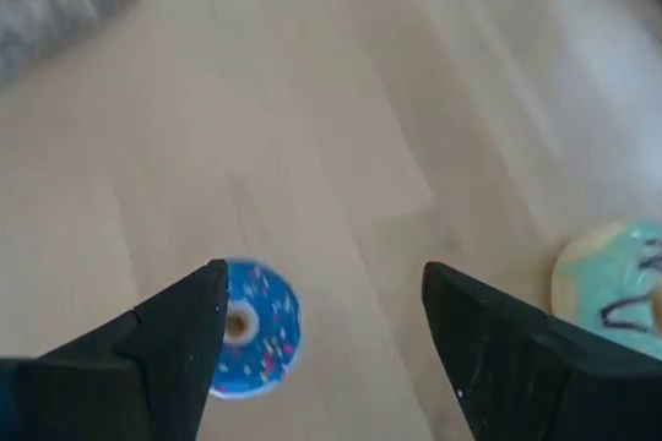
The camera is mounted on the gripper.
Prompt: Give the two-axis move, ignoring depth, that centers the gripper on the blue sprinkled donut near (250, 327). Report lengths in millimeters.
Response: left 26 mm, then down 32 mm

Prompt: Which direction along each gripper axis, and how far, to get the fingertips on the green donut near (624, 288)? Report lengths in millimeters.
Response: right 128 mm, then down 29 mm, then forward 48 mm

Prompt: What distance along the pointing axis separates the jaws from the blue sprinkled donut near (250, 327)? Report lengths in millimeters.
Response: about 25 mm

